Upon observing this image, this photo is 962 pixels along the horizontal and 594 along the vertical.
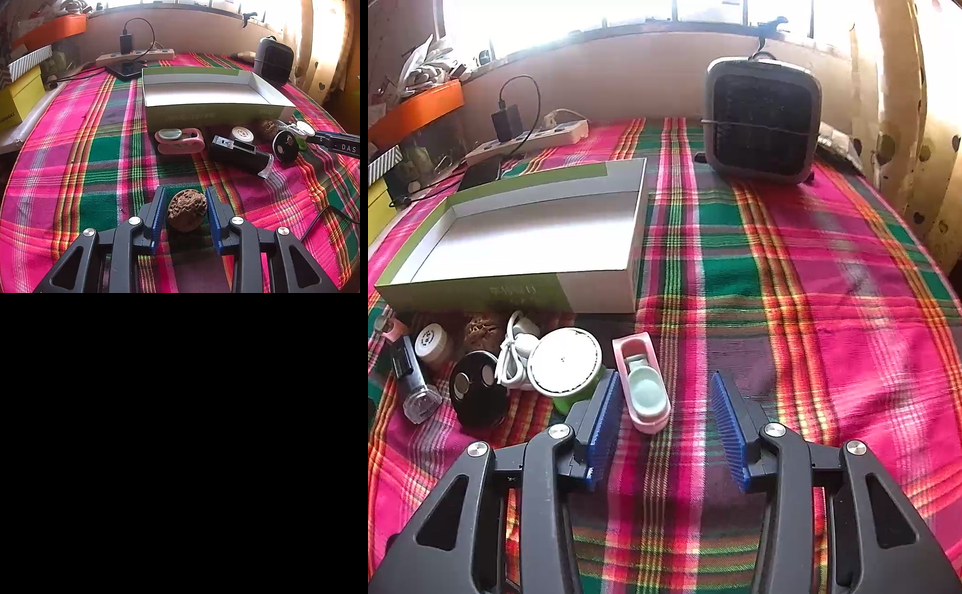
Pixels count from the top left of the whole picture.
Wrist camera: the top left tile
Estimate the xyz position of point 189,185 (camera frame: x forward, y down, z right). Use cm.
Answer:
(13.6, 3.5, 0.9)

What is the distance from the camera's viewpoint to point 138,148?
0.165 metres

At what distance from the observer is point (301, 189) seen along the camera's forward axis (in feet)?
0.437

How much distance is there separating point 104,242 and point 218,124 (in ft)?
0.593

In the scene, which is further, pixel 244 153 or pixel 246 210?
pixel 244 153

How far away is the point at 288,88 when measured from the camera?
0.388 meters

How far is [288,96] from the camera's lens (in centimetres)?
32.9

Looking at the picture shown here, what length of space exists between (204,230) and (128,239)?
0.067 m

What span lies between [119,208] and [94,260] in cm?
7.0

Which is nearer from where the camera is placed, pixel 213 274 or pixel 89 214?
pixel 213 274

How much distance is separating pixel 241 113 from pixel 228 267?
0.178 meters

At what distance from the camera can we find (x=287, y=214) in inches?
4.44

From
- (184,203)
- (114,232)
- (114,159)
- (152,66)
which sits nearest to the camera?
(114,232)

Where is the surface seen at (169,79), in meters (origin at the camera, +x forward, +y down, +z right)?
(0.282, -0.130, -0.020)

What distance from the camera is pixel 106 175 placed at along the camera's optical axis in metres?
0.139

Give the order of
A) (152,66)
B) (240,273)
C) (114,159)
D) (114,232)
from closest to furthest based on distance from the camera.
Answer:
(240,273) < (114,232) < (114,159) < (152,66)

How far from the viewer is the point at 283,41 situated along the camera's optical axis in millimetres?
449

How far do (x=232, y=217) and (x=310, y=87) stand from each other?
1.091 meters

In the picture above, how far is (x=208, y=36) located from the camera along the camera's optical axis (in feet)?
1.745

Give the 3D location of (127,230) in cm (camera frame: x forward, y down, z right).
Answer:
(6.7, 4.3, -2.7)

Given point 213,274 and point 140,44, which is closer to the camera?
point 213,274

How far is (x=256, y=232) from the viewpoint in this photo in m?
0.062

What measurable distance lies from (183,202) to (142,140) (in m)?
0.097
